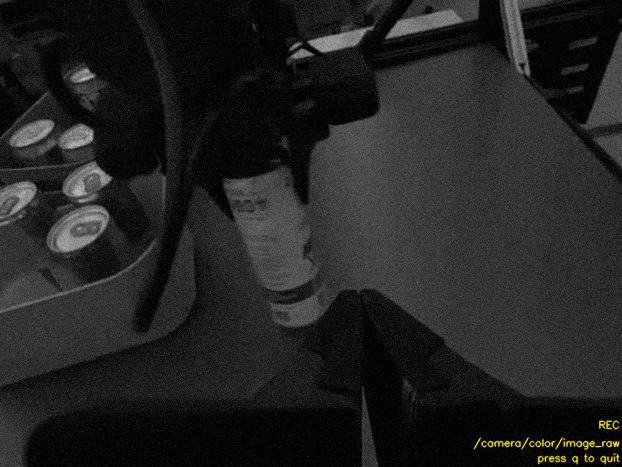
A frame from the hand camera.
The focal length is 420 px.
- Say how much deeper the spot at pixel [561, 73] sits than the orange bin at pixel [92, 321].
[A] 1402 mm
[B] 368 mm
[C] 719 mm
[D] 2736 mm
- [B] 368 mm
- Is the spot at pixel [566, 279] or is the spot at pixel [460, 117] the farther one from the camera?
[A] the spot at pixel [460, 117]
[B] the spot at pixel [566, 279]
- [A] the spot at pixel [460, 117]
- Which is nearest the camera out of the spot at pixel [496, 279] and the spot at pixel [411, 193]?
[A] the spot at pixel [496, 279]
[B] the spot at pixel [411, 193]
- [A] the spot at pixel [496, 279]
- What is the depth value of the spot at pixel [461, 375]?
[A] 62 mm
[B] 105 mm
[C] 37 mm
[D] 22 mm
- [A] 62 mm
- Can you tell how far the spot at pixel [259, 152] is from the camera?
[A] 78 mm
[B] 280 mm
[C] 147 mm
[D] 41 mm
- [B] 280 mm
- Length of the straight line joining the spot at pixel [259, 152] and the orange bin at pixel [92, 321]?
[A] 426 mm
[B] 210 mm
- [B] 210 mm
